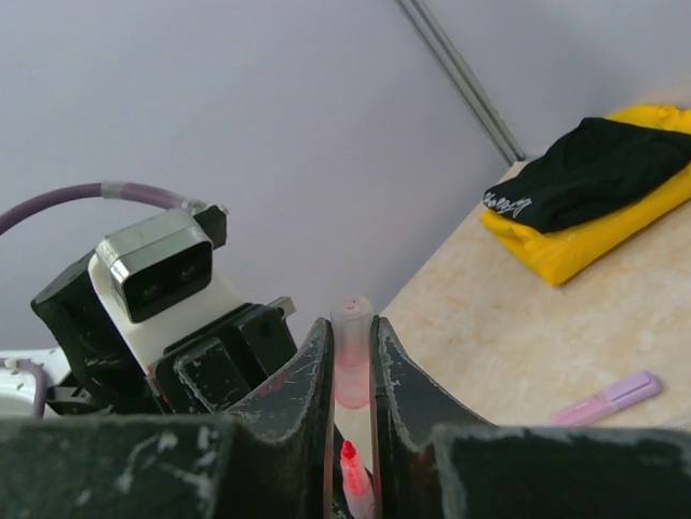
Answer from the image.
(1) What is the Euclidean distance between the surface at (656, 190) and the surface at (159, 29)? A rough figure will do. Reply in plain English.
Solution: It's about 0.72 m.
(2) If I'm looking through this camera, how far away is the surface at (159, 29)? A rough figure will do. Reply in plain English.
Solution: Depth: 0.71 m.
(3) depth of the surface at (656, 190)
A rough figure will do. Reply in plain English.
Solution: It's about 0.53 m away.
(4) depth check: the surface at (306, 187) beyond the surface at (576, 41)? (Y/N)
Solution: Y.
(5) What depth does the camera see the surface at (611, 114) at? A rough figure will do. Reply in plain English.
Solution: 0.70 m.
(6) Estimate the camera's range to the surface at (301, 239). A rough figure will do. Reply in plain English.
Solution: The camera is 0.84 m from the surface at (301, 239).
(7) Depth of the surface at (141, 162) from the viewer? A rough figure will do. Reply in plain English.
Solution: Roughly 0.73 m from the viewpoint.
